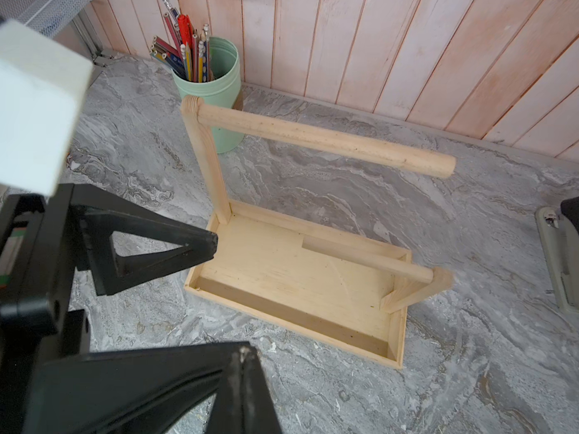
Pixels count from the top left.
Q1. How far away from the viewer does the spot at x=132, y=310 sit (cm)? Just the number.
A1. 40.8

Q2. How distant is the spot at x=380, y=39 from the spot at x=312, y=292 (cm)? Just the number.
A2. 40.6

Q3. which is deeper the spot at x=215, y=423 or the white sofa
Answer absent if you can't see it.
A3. absent

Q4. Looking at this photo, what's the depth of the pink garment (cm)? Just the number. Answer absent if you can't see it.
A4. absent

